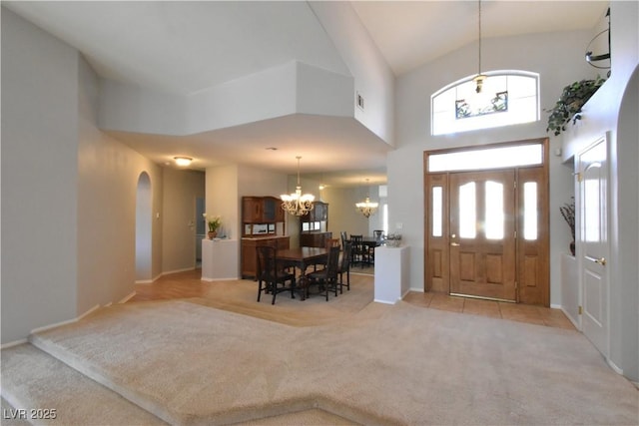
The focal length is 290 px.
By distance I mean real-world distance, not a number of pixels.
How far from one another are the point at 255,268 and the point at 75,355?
4058mm

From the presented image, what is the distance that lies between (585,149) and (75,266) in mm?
5993

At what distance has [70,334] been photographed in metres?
3.12

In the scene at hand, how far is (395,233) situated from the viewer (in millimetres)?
5016

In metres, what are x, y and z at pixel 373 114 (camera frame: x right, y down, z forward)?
(0.78, -1.42, 4.10)

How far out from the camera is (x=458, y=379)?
227 cm

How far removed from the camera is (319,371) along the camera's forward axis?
2393 millimetres

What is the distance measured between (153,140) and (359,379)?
15.2 ft

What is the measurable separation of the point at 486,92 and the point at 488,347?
376 cm

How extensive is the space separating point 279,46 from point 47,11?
2.37m

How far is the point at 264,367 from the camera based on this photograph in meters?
2.47

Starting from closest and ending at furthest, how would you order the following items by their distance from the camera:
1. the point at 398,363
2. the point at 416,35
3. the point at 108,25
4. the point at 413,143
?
the point at 398,363
the point at 108,25
the point at 416,35
the point at 413,143

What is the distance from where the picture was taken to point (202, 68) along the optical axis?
3604 millimetres

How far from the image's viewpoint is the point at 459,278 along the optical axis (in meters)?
4.62

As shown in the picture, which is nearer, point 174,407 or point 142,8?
point 174,407

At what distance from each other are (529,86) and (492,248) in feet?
8.17

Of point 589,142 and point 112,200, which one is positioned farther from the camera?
point 112,200

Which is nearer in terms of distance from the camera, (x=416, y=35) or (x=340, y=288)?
(x=416, y=35)

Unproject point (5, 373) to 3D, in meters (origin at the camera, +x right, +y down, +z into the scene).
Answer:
(-2.77, 1.42, 2.52)

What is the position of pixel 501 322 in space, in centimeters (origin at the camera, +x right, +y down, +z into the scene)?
(222, 134, 348)

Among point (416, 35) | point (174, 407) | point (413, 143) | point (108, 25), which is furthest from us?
point (413, 143)

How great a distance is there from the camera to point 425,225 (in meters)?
4.80

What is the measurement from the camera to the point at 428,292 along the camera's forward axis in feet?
15.8
